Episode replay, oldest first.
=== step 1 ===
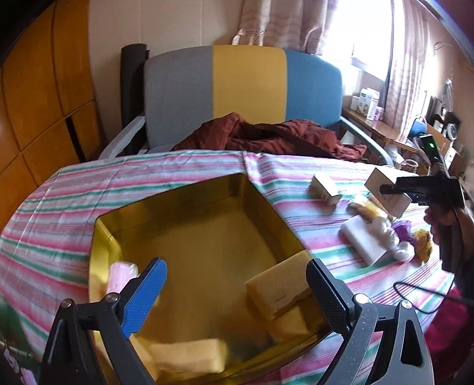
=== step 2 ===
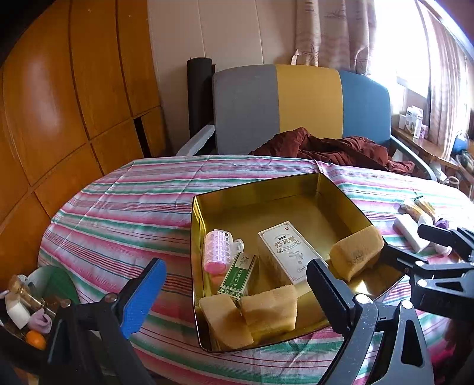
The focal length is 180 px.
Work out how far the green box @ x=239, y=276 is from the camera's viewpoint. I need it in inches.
Around 8.7in.

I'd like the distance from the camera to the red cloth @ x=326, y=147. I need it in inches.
Around 23.6in.

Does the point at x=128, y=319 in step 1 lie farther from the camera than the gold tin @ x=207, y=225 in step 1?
Nope.

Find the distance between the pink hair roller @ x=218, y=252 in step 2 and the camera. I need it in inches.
Around 10.1in.

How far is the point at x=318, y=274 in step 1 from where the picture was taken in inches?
Around 3.5in.

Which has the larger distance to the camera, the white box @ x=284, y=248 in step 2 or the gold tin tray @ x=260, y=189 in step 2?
The gold tin tray.

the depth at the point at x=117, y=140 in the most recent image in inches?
Around 32.4in.

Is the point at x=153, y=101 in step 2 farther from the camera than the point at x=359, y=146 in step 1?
Yep.

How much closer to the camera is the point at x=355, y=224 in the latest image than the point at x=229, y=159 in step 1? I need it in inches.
6.6in.

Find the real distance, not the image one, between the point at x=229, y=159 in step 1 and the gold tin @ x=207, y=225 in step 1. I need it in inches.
Around 8.2in.

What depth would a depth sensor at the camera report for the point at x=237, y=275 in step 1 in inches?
Around 9.5in.

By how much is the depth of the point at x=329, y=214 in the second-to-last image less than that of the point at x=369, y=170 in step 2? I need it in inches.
5.2in.

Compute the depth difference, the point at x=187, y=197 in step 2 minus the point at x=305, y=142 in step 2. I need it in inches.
Around -7.7in.

